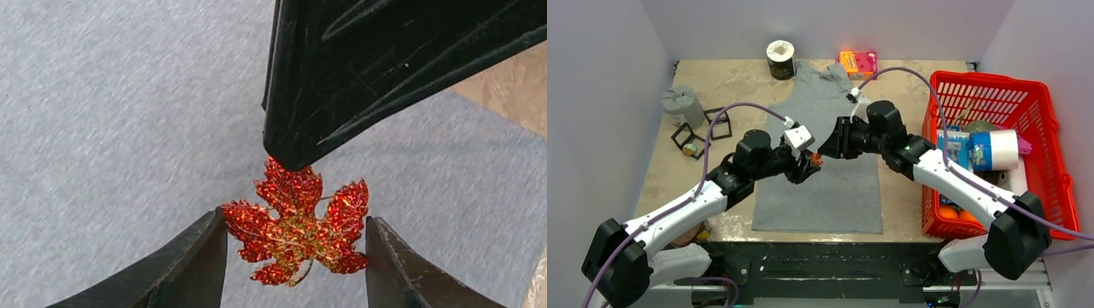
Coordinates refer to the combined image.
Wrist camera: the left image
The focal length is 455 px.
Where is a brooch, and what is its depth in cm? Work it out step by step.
Pixel: (297, 226)
Opposite edges: (224, 219), (363, 224)
Span in the image = sqrt((363 - 224)^2 + (224 - 219)^2) = 139 px
Actual span ≈ 4.3 cm
Depth = focal length * actual span / span in the image = 455 * 4.3 / 139 = 14.1 cm
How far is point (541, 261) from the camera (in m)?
0.321
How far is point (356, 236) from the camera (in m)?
0.135
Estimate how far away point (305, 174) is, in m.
0.134
